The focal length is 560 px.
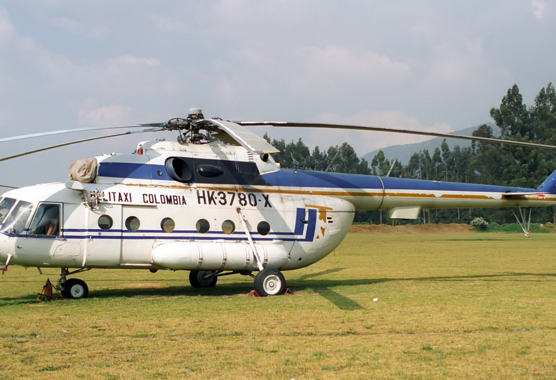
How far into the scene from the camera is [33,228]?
12.6 metres

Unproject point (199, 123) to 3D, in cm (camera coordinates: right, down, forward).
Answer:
(-188, -158, 1340)

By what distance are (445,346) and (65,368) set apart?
5.10 m

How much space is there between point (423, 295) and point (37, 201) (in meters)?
9.21

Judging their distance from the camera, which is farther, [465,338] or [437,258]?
[437,258]

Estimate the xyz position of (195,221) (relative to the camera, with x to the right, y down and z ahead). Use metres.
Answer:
(-2.03, 0.78, 13.71)

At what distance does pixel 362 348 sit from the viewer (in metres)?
7.73

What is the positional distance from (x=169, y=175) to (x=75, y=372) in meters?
7.50

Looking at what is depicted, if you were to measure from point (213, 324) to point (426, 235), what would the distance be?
5281 centimetres

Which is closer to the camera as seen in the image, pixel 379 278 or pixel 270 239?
pixel 270 239

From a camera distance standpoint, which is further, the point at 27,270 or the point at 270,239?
the point at 27,270

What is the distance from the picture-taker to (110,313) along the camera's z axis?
1085 cm

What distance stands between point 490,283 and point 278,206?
21.1 ft

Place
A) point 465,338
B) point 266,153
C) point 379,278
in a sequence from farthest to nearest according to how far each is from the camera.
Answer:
point 379,278 > point 266,153 > point 465,338

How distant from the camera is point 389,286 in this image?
15135 millimetres

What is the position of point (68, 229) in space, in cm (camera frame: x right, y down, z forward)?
(-483, 90, 1278)

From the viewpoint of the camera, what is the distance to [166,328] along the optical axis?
30.7ft

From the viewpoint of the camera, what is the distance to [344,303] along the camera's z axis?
1187 centimetres

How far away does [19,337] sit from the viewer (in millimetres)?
8688

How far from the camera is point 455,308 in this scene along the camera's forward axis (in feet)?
36.1

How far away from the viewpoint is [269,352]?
7585mm

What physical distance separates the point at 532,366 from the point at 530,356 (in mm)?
503

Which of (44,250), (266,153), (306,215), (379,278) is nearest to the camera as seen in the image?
(266,153)
